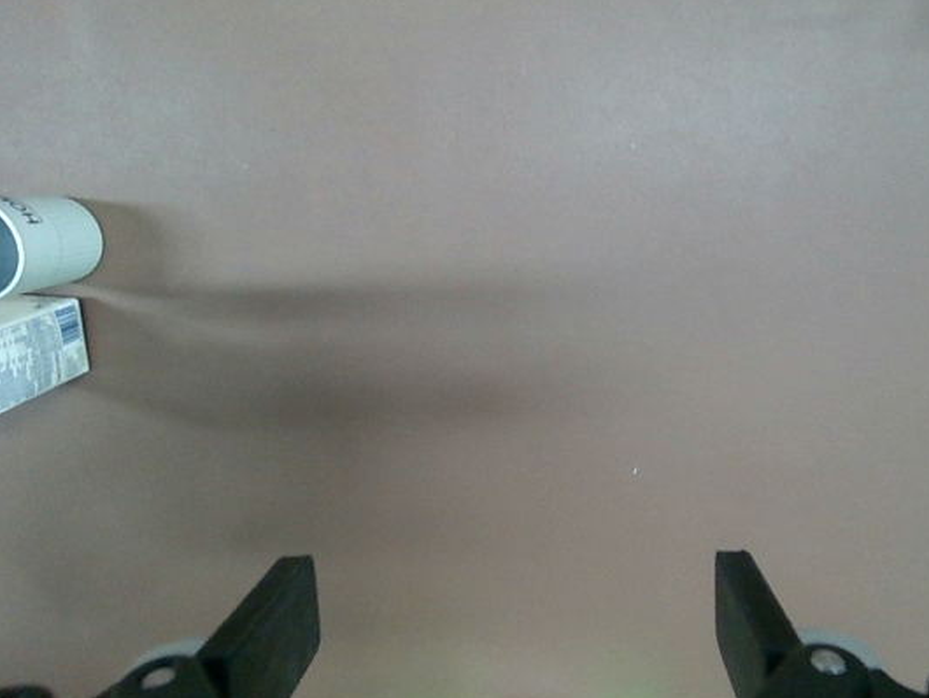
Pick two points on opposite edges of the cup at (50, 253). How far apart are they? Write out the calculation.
True span ≈ 7.6 cm
Endpoints: (50, 197), (50, 286)
Apparent span = 286 − 197 = 89 px
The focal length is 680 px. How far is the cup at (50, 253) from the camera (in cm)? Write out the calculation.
Distance = focal length × true span ÷ apparent span = 680 × 7.6 ÷ 89 = 58.1 cm
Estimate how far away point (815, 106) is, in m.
0.57
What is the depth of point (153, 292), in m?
0.61
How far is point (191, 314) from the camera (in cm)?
61.9
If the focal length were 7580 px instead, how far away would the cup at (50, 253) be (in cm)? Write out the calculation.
Distance = focal length × true span ÷ apparent span = 7580 × 7.6 ÷ 89 = 647.3 cm
